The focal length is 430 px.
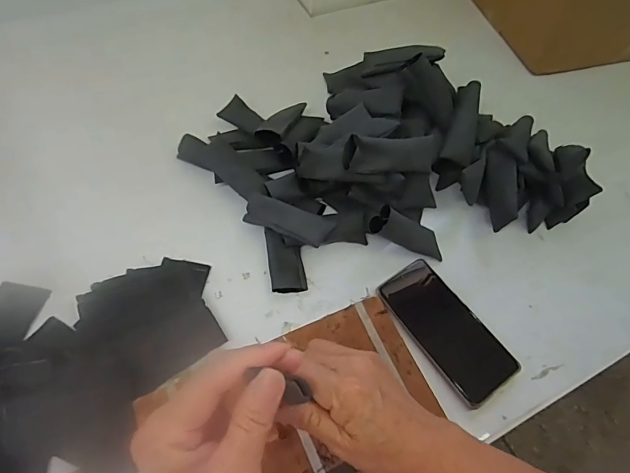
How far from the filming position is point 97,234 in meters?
0.531

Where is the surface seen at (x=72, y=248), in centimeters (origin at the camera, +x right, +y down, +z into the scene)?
(-28.8, 1.4, 51.9)

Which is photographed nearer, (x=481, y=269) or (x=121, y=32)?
(x=481, y=269)

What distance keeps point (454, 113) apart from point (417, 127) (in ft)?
0.210

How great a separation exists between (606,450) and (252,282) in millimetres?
1176

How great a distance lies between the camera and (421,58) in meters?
0.500

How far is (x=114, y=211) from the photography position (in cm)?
54.8

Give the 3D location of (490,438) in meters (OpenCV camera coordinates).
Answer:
(0.178, 0.205, 0.428)

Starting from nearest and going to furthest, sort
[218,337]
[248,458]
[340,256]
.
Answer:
[248,458] < [218,337] < [340,256]

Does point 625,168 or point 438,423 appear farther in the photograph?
point 625,168

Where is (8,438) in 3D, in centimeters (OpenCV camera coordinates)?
(-28.4, 18.7, 40.6)

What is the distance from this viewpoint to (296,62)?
724mm

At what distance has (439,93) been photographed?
54.1 centimetres

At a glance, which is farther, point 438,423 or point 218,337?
point 218,337

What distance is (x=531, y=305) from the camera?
50.5 cm

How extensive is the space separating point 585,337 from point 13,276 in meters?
0.666

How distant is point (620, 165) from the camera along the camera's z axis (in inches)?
23.44

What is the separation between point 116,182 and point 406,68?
15.57 inches

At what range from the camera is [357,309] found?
0.477 meters

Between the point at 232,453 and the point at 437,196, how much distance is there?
458mm

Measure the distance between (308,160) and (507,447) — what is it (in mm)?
1036

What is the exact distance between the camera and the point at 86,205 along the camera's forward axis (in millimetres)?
550

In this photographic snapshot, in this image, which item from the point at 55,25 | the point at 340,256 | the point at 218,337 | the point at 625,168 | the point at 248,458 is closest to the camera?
the point at 248,458
